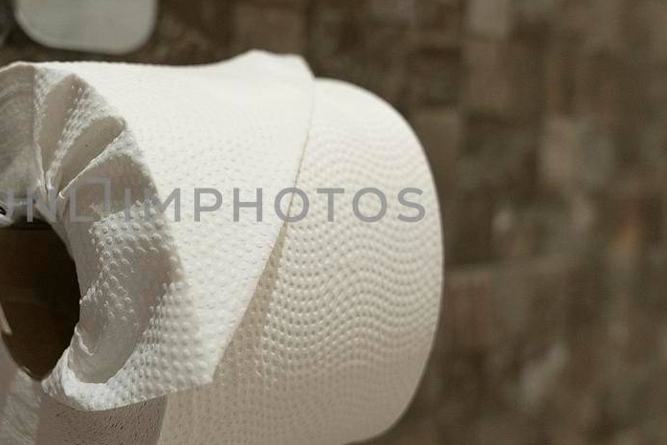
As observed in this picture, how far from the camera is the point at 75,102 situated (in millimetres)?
339

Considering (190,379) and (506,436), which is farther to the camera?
(506,436)

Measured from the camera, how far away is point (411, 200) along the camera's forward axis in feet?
1.44

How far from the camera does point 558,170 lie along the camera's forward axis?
819mm

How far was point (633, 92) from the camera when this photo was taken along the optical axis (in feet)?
2.94

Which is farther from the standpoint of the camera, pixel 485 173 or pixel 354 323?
pixel 485 173

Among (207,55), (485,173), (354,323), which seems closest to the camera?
(354,323)

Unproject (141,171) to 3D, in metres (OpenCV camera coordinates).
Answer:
(-0.06, -0.02, 0.32)

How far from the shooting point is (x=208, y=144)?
34cm

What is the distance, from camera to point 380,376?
1.42ft

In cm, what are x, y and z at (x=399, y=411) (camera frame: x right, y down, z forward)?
(3, 8, 48)

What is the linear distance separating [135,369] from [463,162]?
444 mm

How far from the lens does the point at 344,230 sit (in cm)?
39

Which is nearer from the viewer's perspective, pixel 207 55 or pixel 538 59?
pixel 207 55

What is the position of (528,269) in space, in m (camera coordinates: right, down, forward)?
(0.14, 0.03, 0.80)

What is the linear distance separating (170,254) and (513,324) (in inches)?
20.1

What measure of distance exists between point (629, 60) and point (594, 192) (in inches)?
4.5

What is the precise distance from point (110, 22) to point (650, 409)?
0.66m

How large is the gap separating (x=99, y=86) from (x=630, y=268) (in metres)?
0.66

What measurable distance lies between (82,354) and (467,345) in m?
0.45

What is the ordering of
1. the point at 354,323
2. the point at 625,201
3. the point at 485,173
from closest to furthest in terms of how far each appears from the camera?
the point at 354,323
the point at 485,173
the point at 625,201

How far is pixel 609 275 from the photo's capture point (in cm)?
89

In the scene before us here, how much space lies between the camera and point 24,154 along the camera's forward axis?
14.1 inches
